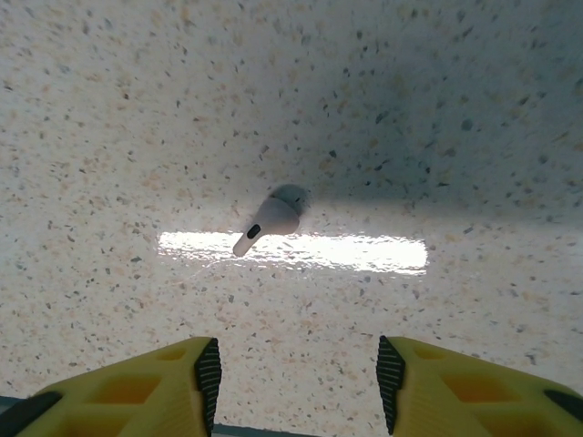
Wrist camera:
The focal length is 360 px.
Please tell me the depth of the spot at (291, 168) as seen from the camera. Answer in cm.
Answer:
13.7
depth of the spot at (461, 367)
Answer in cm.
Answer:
7.1
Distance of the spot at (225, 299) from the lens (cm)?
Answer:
16.3
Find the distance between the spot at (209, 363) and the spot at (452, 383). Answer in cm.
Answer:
5.4
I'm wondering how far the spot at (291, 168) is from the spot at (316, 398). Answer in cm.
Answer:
11.2
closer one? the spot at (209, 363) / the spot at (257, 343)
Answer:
spot at (209, 363)
